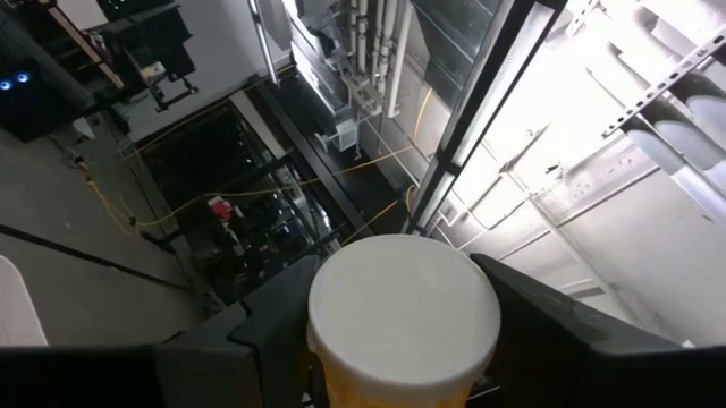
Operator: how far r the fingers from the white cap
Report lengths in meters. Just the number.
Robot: 0.023
